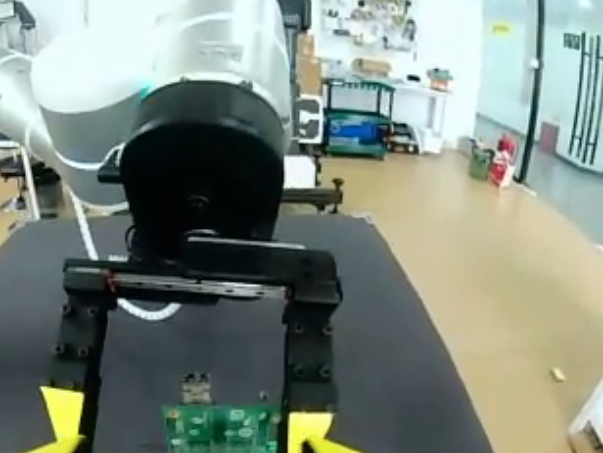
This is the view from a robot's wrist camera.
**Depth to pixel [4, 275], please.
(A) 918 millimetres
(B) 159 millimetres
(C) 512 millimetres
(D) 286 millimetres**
(C)

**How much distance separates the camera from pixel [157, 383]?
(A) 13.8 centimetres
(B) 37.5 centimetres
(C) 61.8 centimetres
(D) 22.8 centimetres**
(B)

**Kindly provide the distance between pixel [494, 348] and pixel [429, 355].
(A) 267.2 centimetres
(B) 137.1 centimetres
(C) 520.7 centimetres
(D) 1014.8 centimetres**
(B)

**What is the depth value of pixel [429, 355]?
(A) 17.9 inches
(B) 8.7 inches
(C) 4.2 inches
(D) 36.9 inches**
(A)

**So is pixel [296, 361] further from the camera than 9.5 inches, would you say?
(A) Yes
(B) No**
(B)

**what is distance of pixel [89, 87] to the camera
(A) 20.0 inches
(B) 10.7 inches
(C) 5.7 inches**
(B)

